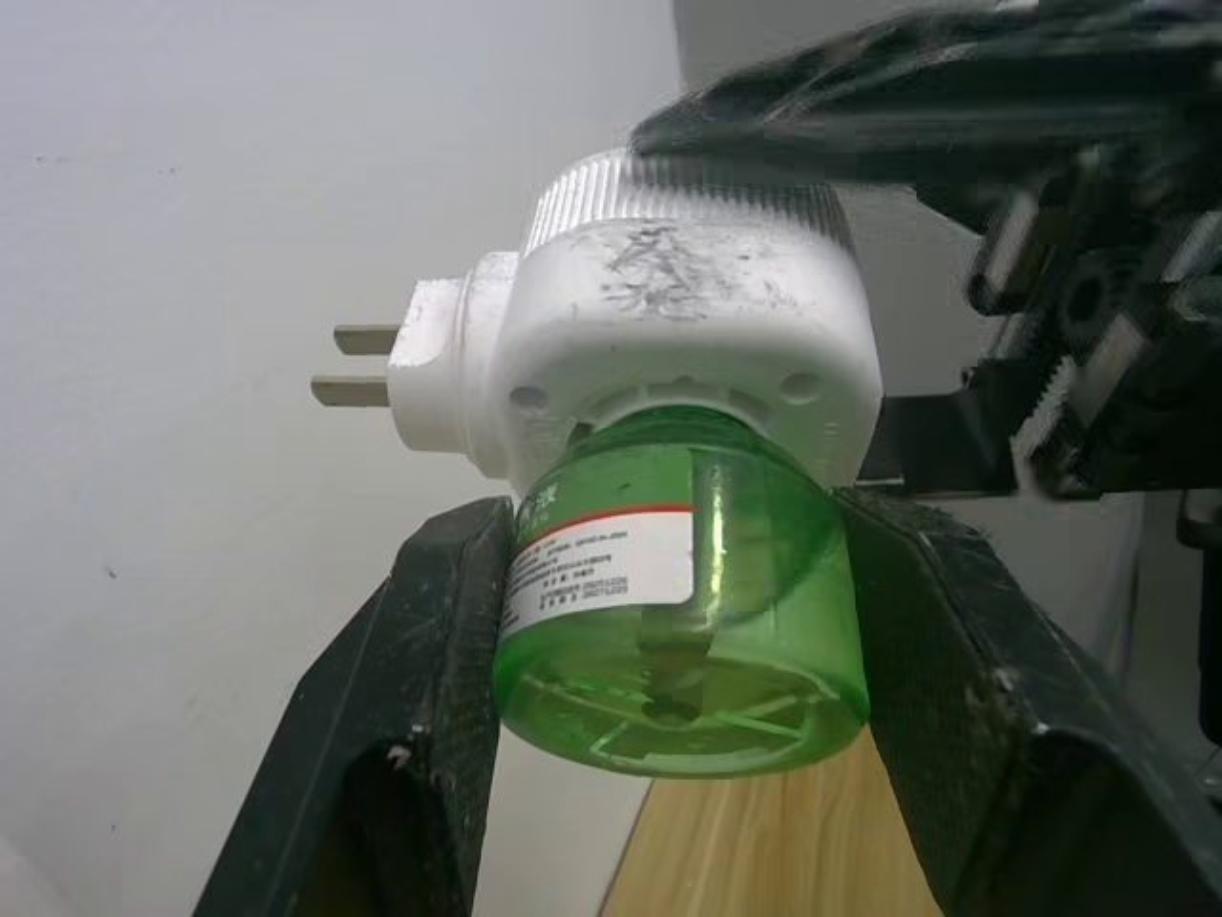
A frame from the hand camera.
Operator: Does a 2 cm opening suffice to grasp the green bottle at 680,640 across its width?
[A] No
[B] Yes
Robot: [A] No
Operator: Camera distance of the green bottle at 680,640?
[A] 1.6 cm
[B] 6.7 cm
[C] 0.8 cm
[D] 3.3 cm
Robot: [B] 6.7 cm
